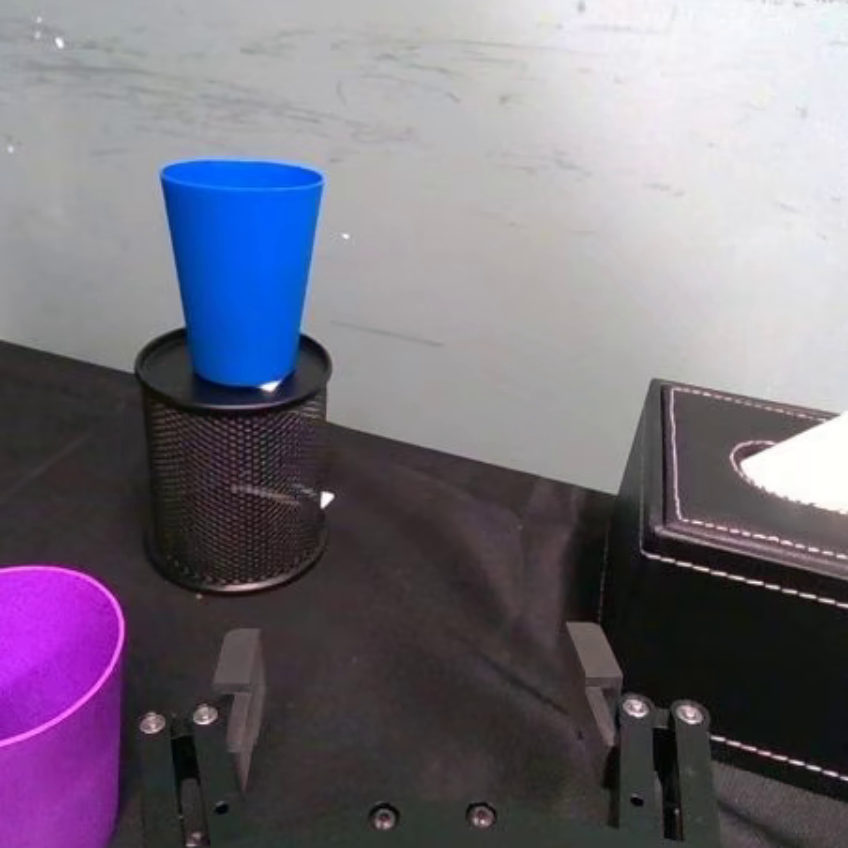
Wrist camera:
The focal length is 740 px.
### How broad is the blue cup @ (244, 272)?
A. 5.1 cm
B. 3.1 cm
A

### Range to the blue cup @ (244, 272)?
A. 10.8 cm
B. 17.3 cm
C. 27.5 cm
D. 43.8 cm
C

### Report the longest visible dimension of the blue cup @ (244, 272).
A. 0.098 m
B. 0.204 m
A

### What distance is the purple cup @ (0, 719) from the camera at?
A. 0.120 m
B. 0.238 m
B

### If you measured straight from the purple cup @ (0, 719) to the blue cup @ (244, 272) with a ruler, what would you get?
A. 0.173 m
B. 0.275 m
A

